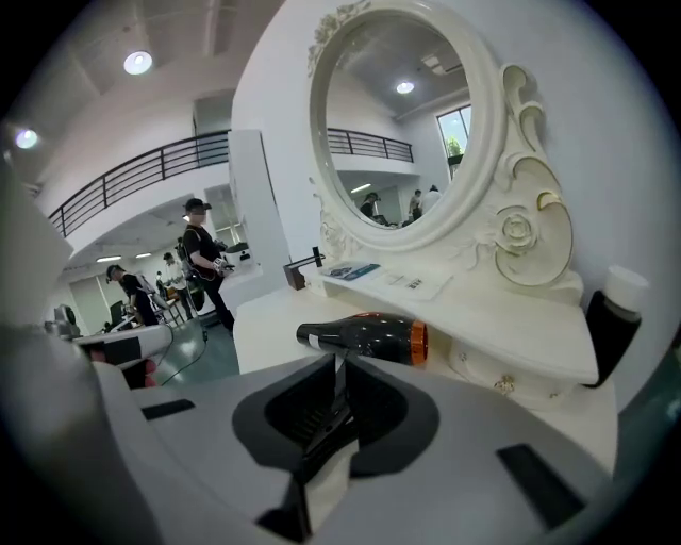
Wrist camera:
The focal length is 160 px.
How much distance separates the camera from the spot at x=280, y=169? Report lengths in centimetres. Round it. 86 centimetres
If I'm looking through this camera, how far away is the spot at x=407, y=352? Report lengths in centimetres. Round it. 18 centimetres
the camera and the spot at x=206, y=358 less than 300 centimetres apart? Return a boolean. true
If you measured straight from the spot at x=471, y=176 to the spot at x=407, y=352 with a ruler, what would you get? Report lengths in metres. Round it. 0.26 metres
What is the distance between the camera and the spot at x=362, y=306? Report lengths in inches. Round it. 17 inches
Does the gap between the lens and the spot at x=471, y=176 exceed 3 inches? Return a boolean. true
